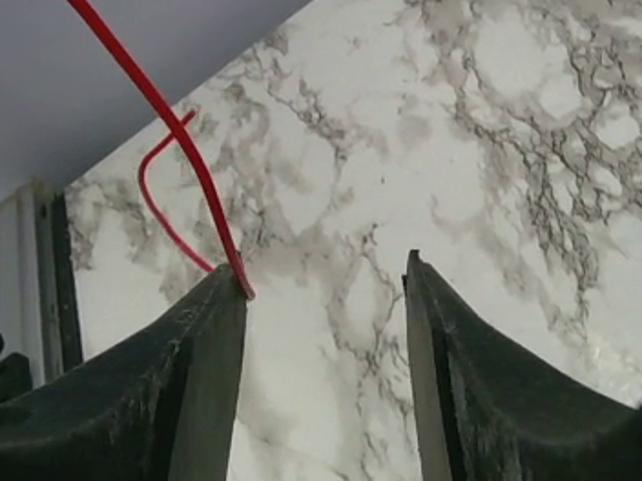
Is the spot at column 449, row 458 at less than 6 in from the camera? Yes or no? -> Yes.
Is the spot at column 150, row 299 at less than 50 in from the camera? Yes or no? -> Yes.
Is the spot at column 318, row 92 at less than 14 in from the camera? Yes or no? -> No.
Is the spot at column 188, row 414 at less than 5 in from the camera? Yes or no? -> Yes.
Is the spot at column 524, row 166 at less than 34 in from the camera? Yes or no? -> Yes.
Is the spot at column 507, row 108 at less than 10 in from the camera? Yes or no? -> No.
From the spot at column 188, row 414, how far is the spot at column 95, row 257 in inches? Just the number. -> 19.1
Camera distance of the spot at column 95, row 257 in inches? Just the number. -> 22.0
